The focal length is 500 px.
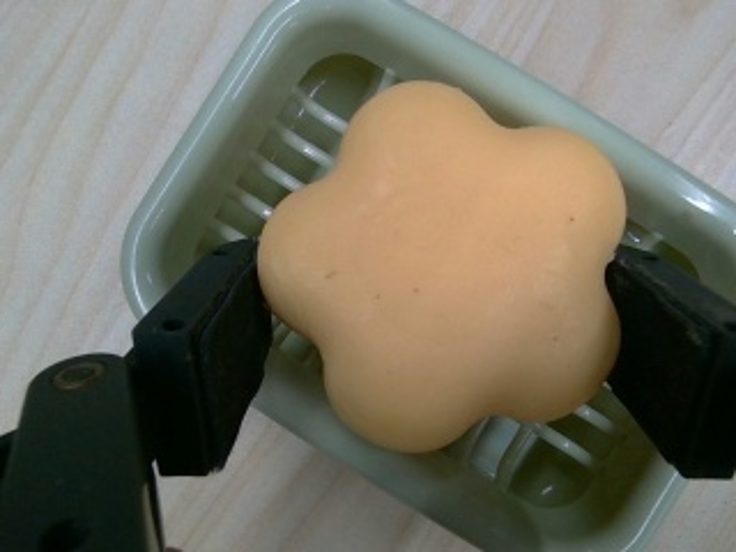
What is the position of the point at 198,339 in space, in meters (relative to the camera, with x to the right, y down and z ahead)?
(-0.023, 0.009, 0.071)

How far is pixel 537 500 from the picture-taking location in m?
0.110

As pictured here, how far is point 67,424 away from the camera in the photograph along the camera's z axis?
0.201ft

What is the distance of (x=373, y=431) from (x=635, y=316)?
47mm

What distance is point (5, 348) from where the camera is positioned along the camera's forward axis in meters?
0.141

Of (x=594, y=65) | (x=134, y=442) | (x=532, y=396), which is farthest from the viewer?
(x=594, y=65)

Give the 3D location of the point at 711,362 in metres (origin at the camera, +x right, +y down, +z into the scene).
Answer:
(0.048, 0.012, 0.066)

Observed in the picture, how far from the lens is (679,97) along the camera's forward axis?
0.127 meters

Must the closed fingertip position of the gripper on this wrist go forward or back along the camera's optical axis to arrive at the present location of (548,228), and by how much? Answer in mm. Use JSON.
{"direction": "back", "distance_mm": 32}

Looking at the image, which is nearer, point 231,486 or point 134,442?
point 134,442

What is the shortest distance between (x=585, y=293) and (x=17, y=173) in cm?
14.9

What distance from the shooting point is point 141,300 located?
10.2 cm

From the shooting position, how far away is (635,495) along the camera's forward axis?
0.094 m

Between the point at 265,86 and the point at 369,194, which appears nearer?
the point at 369,194

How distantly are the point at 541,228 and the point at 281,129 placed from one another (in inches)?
2.60

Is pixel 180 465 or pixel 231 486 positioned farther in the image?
pixel 231 486

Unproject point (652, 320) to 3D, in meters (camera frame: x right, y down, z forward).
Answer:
(0.045, 0.007, 0.077)

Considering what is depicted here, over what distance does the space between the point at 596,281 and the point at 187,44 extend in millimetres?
123

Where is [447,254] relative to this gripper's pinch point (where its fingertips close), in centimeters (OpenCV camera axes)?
(-0.4, -0.6, -3.2)

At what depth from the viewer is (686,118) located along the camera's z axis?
0.127 meters

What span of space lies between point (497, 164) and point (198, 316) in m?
0.052

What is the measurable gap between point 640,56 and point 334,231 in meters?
0.104

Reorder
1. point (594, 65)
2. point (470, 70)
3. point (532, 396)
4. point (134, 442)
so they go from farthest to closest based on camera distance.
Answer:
point (594, 65) → point (470, 70) → point (532, 396) → point (134, 442)

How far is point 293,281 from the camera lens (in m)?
0.082

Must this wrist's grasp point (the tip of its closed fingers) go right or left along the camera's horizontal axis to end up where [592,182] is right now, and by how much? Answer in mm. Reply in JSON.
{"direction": "right", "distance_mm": 21}

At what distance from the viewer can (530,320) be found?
0.254ft

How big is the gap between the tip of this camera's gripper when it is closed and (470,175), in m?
0.035
